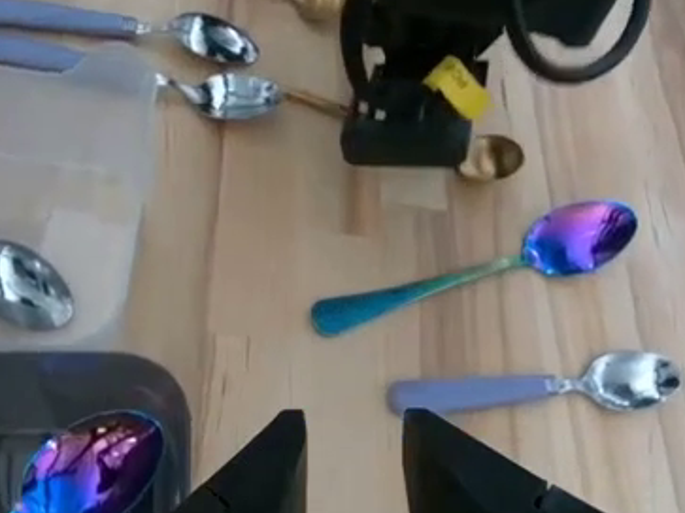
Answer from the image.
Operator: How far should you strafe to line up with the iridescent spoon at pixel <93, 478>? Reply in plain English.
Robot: Approximately 9.0 centimeters left.
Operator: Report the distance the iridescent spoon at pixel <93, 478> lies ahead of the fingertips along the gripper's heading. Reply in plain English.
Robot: 9.8 centimeters forward.
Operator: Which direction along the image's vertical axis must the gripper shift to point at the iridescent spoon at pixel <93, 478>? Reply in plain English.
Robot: Move down in the image.
